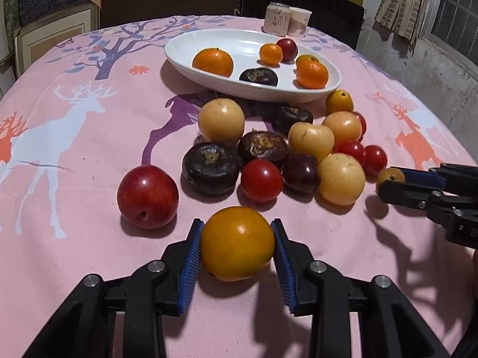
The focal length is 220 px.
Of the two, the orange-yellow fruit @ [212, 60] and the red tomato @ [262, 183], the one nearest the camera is the red tomato.
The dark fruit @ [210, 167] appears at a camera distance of 148 mm.
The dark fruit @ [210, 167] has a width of 40 mm.
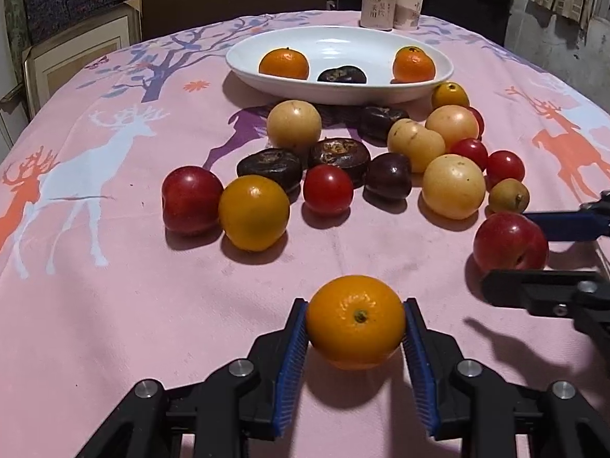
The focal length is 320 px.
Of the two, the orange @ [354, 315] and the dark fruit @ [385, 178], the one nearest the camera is the orange.
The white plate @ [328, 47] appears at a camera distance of 400 mm.
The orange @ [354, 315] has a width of 32 mm.
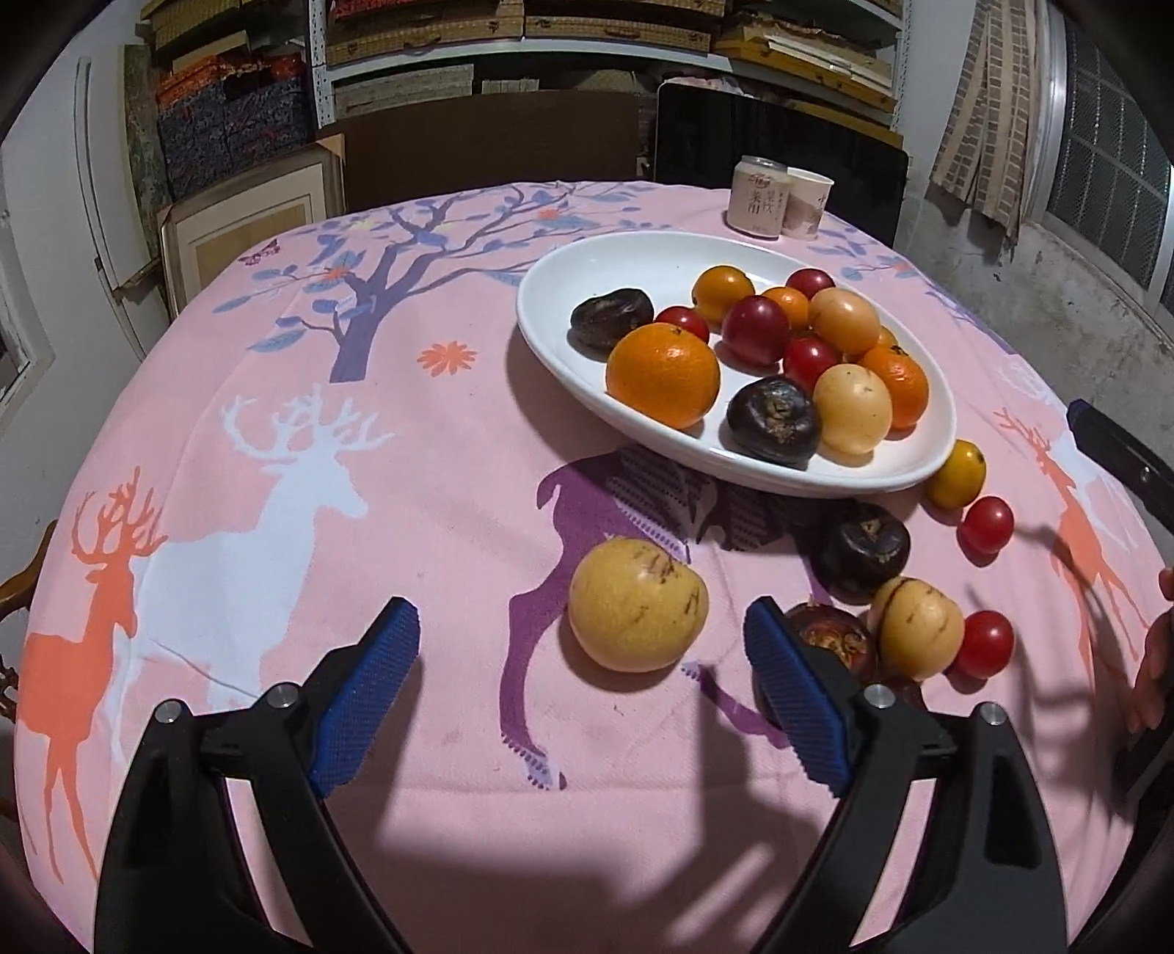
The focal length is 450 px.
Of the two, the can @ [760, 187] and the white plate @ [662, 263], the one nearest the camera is the white plate.
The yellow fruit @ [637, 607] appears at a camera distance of 114 mm.
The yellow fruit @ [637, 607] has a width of 39 mm.
